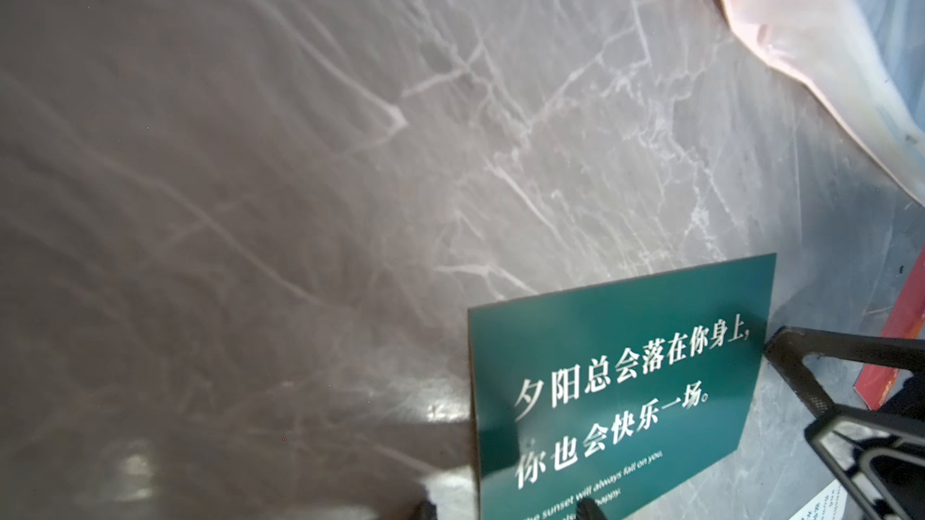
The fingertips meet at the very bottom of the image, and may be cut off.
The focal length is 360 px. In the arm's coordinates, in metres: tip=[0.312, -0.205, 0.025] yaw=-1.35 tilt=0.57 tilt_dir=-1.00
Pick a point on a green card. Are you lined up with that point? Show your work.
Green card: pixel (615, 371)
Where the gripper would land: (488, 490)
Gap right in the picture ~ 0.047 m
Gap up in the picture ~ 0.024 m
Picture right, in the arm's axes = (cos(yaw), sin(yaw)) = (cos(-1.35), sin(-1.35)) = (0.219, -0.976)
Picture up, in the arm's axes = (-sin(yaw), cos(yaw)) = (0.976, 0.219)
Move = gap right * picture right + gap up * picture up = 0.047 * (0.219, -0.976) + 0.024 * (0.976, 0.219) = (0.034, -0.041) m
Goal = tip + move = (0.312, -0.205) + (0.034, -0.041) = (0.346, -0.246) m
Length of the move = sqrt(0.034**2 + (-0.041)**2) = 0.053 m
Lined up (within 0.02 m)? 0.053 >= 0.02, so no
